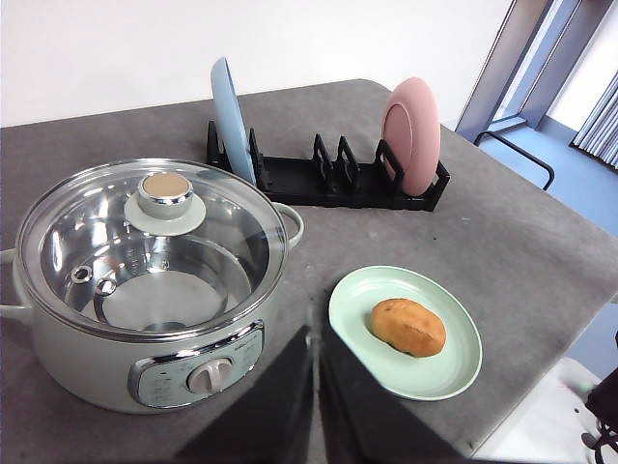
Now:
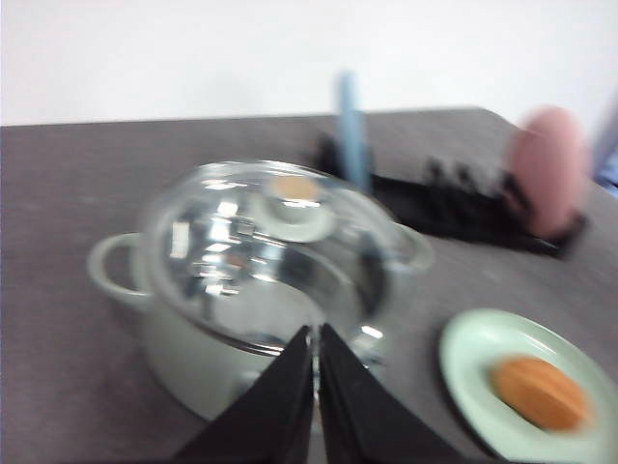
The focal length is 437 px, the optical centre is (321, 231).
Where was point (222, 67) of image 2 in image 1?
[90, 62]
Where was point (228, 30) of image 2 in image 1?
[89, 24]
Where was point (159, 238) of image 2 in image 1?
[33, 252]
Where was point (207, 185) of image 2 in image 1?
[76, 193]
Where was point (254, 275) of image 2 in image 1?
[142, 269]
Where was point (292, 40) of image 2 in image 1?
[160, 28]
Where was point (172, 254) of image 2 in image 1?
[50, 264]
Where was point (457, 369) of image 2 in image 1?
[343, 322]
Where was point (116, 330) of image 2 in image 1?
[11, 343]
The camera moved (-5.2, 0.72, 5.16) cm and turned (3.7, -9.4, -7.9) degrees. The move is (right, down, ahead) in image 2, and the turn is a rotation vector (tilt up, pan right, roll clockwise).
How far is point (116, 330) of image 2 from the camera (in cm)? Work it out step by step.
Same point in image 1: (11, 343)
Lens distortion: small
Corrected for the turn = (11, 343) rotated by (-3.7, 9.4, 7.9) degrees = (92, 325)
Shift in x = 92 - 116 = -24 px
Pixels from centre = 92 - 321 = -229 px
Depth = (focal length × move right - pixels from centre × move ahead) / shift = (437 × (-5.2) - (-229) × 5.16) / (-24) = (-2272.4 - (-1181.64)) / (-24) = -1090.76 / (-24) = 45.4 cm
